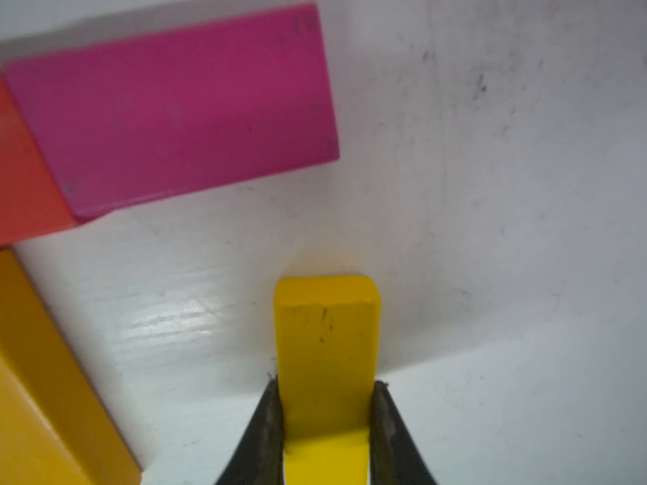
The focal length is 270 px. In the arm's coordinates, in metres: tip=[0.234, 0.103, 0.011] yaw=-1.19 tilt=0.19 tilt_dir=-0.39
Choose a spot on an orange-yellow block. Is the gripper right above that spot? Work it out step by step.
Orange-yellow block: pixel (9, 370)
Where the gripper would land: (321, 397)
Offset right in the image ≈ -0.080 m
Offset up in the image ≈ 0.029 m
Image right, in the arm's axes = (cos(yaw), sin(yaw)) = (cos(-1.19), sin(-1.19)) = (0.372, -0.928)
Image up, in the arm's axes = (-sin(yaw), cos(yaw)) = (0.928, 0.372)
Move = offset right * image right + offset up * image up = -0.080 * (0.372, -0.928) + 0.029 * (0.928, 0.372) = (-0.003, 0.085) m
New position = tip + move = (0.234, 0.103) + (-0.003, 0.085) = (0.231, 0.188) m
Length of the move = sqrt((-0.003)^2 + 0.085^2) = 0.085 m
Lined up (within 0.02 m)? 0.085 >= 0.02, so no
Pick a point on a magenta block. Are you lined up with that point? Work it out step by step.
Magenta block: pixel (172, 106)
Where the gripper would land: (321, 397)
Offset right in the image ≈ -0.030 m
Offset up in the image ≈ 0.085 m
Image right, in the arm's axes = (cos(yaw), sin(yaw)) = (cos(-1.19), sin(-1.19)) = (0.372, -0.928)
Image up, in the arm's axes = (-sin(yaw), cos(yaw)) = (0.928, 0.372)
Move = offset right * image right + offset up * image up = -0.030 * (0.372, -0.928) + 0.085 * (0.928, 0.372) = (0.068, 0.059) m
New position = tip + move = (0.234, 0.103) + (0.068, 0.059) = (0.302, 0.162) m
Length of the move = sqrt(0.068^2 + 0.059^2) = 0.090 m
Lined up (within 0.02 m)? 0.090 >= 0.02, so no
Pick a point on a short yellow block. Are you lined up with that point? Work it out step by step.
Short yellow block: pixel (326, 319)
Where the gripper would land: (321, 397)
Offset right in the image ≈ 0.000 m
Offset up in the image ≈ 0.035 m
Image right, in the arm's axes = (cos(yaw), sin(yaw)) = (cos(-1.19), sin(-1.19)) = (0.372, -0.928)
Image up, in the arm's axes = (-sin(yaw), cos(yaw)) = (0.928, 0.372)
Move = offset right * image right + offset up * image up = 0.000 * (0.372, -0.928) + 0.035 * (0.928, 0.372) = (0.032, 0.013) m
New position = tip + move = (0.234, 0.103) + (0.032, 0.013) = (0.266, 0.116) m
Length of the move = sqrt(0.032^2 + 0.013^2) = 0.035 m
Lined up (within 0.02 m)? 0.035 >= 0.02, so no
